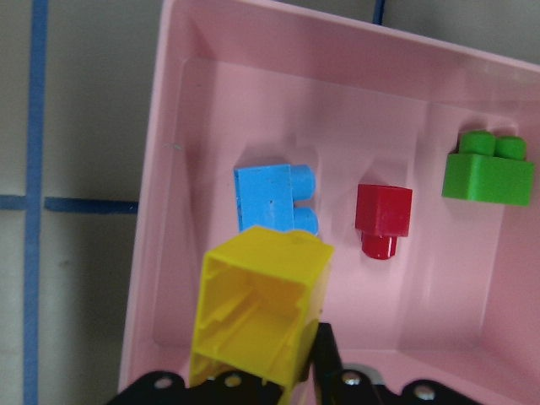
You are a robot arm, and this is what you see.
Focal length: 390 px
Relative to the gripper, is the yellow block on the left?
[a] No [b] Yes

[b] Yes

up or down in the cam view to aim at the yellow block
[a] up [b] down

[a] up

